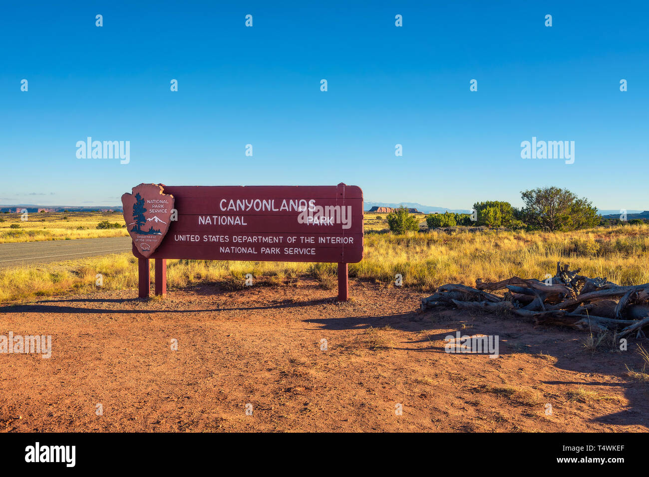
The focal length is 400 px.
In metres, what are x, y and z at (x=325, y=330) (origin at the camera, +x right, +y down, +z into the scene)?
(0.01, 1.57, 6.73)

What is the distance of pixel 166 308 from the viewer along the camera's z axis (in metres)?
8.41

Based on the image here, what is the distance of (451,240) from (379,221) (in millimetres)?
47251

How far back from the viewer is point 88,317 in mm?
7617

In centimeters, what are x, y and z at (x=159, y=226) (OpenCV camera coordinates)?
(-373, -28, 897)

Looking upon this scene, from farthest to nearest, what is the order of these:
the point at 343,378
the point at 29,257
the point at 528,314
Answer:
the point at 29,257 → the point at 528,314 → the point at 343,378

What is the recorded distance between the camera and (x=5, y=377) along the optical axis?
15.0 ft

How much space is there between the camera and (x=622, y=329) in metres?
5.58

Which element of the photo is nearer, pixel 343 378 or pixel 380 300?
pixel 343 378

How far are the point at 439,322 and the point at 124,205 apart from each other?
728cm

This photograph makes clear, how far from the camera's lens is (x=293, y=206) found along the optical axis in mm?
8750

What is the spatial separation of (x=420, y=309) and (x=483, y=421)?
4.45 meters

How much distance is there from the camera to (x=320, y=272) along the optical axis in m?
11.7

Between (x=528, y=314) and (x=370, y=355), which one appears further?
(x=528, y=314)

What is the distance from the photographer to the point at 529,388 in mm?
4023

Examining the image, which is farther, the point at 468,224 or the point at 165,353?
the point at 468,224

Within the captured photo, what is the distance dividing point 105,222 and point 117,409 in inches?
2508

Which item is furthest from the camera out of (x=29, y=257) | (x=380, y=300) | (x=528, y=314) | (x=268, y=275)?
(x=29, y=257)

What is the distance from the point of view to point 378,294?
379 inches

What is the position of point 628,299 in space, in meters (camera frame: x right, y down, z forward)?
(4.49, 0.90, 5.86)

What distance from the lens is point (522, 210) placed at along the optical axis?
28641 millimetres

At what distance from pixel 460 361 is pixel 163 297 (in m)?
6.86

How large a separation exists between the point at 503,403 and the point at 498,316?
358cm
